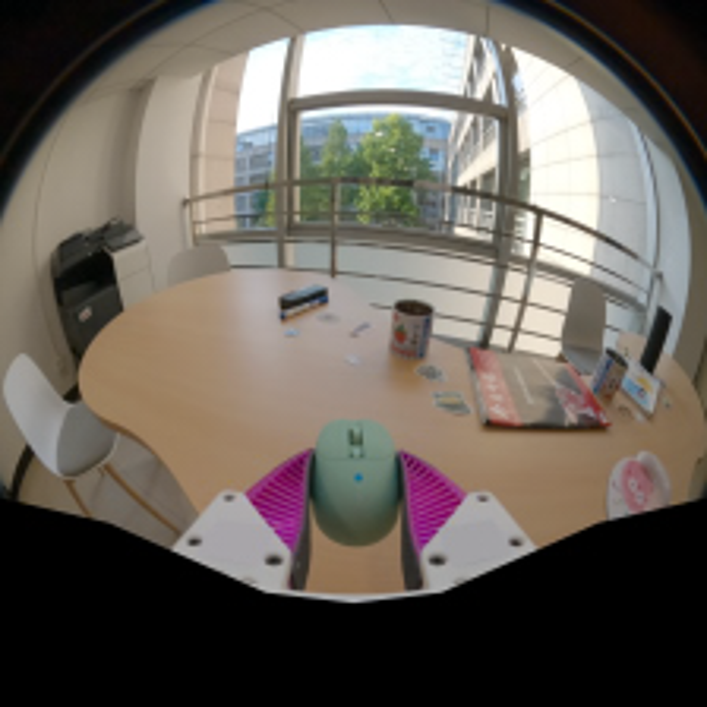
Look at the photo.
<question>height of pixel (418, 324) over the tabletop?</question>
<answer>It's 0.070 m up.</answer>
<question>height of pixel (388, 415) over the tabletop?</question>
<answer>Its height is 0.000 m.</answer>
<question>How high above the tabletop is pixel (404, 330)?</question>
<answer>It's 0.056 m up.</answer>
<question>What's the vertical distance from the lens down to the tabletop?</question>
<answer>It's 0.261 m up.</answer>
